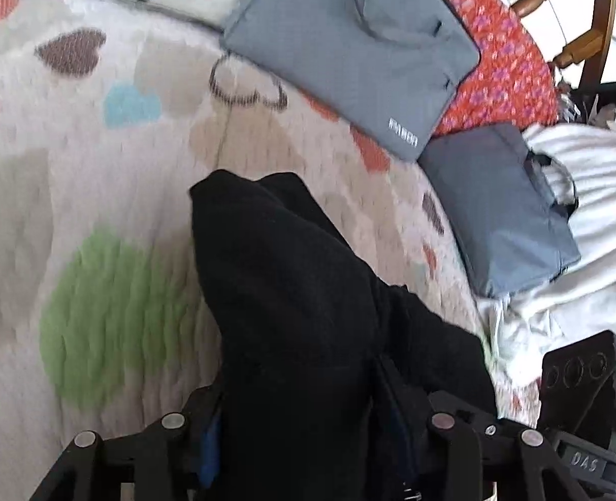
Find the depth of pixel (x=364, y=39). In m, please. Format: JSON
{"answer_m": 0.360}
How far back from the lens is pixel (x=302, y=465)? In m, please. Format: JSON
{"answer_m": 0.093}
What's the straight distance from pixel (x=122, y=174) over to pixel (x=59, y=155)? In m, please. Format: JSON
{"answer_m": 0.050}
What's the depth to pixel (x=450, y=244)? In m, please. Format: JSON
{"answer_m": 0.515}
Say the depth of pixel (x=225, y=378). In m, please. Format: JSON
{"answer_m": 0.104}
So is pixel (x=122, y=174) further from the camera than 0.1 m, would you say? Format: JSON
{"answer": true}
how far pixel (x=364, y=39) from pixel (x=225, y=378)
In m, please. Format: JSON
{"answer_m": 0.443}
